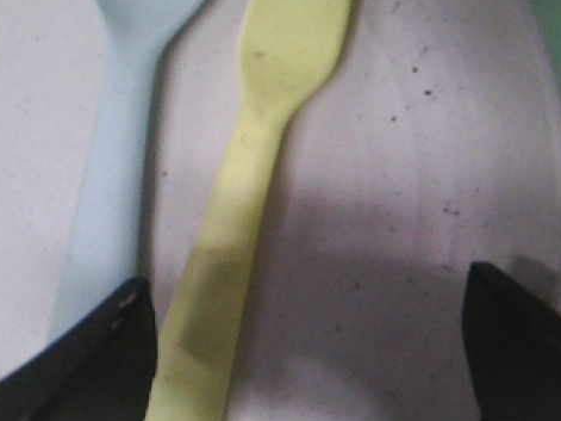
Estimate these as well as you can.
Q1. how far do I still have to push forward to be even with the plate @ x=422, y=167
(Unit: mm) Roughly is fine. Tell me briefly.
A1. Estimated 32 mm.

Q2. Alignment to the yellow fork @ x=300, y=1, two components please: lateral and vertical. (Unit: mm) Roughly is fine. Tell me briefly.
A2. Needs 4 mm left and 56 mm up to point at the yellow fork @ x=300, y=1.

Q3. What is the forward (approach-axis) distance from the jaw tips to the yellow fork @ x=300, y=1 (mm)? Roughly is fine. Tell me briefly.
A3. Roughly 44 mm.

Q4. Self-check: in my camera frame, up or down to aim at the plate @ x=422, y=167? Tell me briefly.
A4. I'd say up.

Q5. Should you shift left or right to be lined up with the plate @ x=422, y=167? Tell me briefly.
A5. Confirmed: right.

